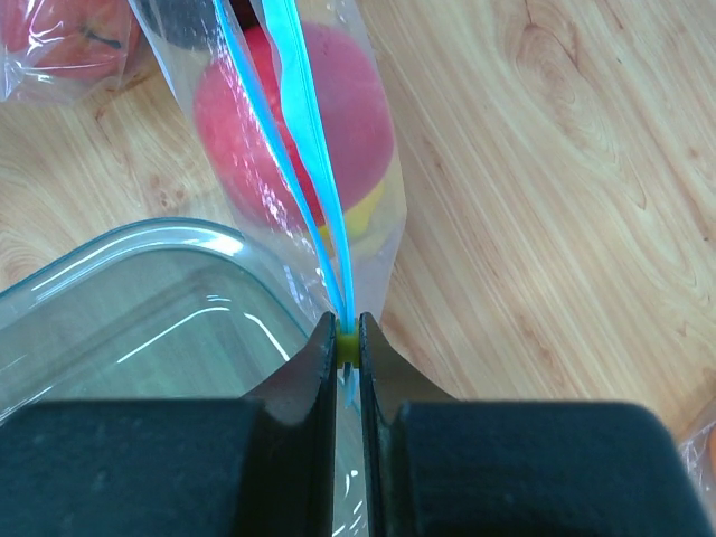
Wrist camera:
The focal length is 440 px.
In the actual world, the spot at pixel (316, 406) is how far from the spot at pixel (215, 374)? Reply in plain English.
Estimated: 22.3 centimeters.
what is the distance from camera to the spot at pixel (421, 73) minus the distance to the spot at pixel (352, 280)
Reply in plain English.
16.5 centimeters.
Is the spot at pixel (316, 406) located more distant from the camera compared to the spot at pixel (106, 181)?
No
I need the actual distance from the spot at pixel (322, 506) to the spot at pixel (352, 280), not the on-screen one. Reply in plain English.
7.0 centimeters or so.
For this image, determine the depth of the spot at pixel (519, 273). Reply in plain English.
Estimated at 28.8 centimeters.
